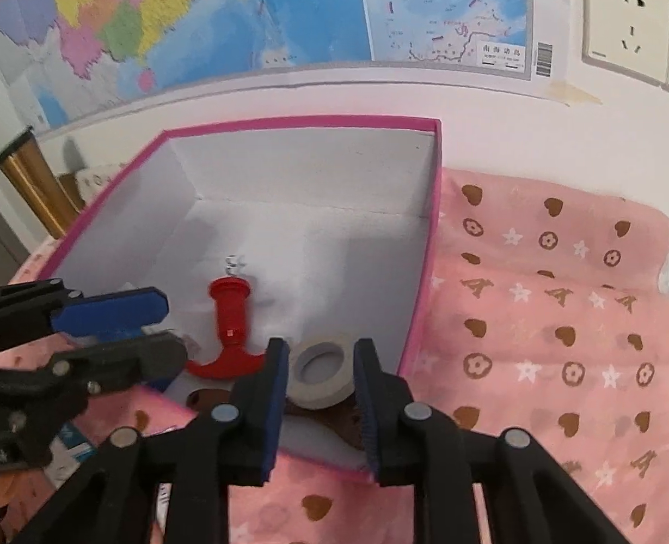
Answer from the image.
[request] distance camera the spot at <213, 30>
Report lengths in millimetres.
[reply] 247 mm
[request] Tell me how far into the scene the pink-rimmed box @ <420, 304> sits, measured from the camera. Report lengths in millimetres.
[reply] 140 mm
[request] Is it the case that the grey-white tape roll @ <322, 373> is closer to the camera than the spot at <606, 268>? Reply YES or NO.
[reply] YES
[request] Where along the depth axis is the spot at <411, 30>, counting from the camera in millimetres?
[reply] 207 mm
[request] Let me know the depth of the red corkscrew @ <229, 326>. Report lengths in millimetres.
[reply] 247 mm
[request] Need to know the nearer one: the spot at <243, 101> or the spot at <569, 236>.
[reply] the spot at <569, 236>
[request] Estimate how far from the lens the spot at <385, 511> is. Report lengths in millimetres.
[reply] 165 mm
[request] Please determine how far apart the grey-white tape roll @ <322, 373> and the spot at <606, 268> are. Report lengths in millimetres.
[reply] 289 mm
